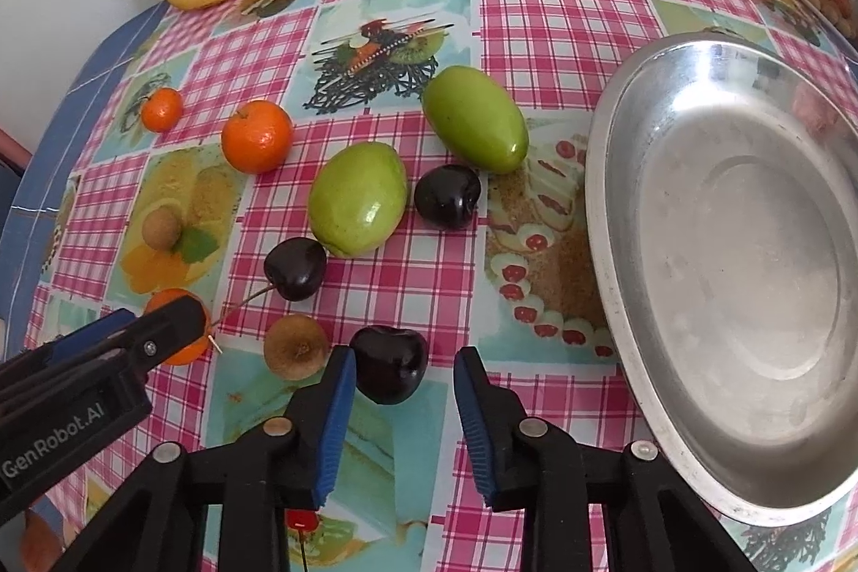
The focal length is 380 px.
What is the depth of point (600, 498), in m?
0.062
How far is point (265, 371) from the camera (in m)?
0.158
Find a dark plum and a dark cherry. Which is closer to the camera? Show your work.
Dark plum: pixel (296, 263), depth ≈ 15.0 cm
Dark cherry: pixel (391, 356), depth ≈ 12.5 cm
Compare the depths: 12.5 < 15.0
Closer to the camera: dark cherry
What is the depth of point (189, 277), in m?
0.189
